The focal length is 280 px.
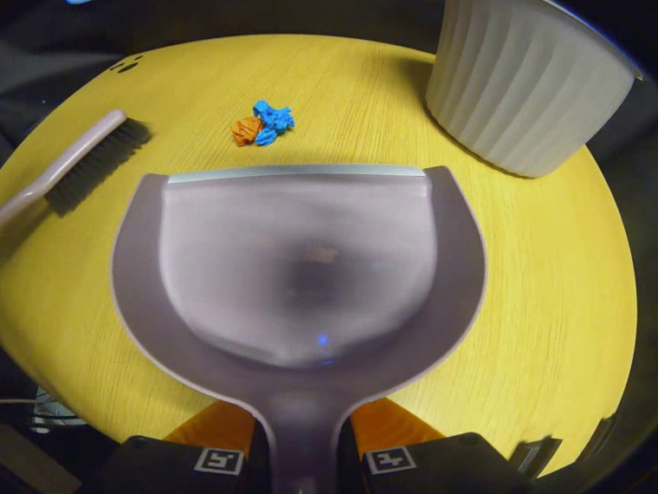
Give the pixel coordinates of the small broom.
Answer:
[52,176]

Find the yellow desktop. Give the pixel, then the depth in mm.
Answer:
(525, 289), 194 mm

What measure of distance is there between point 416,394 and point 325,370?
72 millimetres

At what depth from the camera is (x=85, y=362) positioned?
14.3 centimetres

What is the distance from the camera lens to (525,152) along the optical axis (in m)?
0.21

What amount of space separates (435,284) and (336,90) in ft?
0.94

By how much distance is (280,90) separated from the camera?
0.965 feet

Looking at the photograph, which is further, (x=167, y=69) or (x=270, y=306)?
(x=167, y=69)

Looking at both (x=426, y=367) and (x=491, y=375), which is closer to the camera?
(x=426, y=367)

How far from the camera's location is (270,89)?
11.62 inches

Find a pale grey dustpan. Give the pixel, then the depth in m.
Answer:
(300, 263), 0.175 m

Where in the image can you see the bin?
(516,81)

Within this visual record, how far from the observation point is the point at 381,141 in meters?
0.25

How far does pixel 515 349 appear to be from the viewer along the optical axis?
0.17m

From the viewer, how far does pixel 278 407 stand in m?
0.10

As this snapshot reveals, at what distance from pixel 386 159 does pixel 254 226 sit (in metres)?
0.14

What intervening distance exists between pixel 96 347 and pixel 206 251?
138 millimetres

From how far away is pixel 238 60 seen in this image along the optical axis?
350 millimetres

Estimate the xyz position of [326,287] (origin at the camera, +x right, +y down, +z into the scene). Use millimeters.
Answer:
(-1, 28, 171)

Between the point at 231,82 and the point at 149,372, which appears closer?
the point at 149,372

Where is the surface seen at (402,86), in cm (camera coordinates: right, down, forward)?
(10.7, -25.1, 31.4)
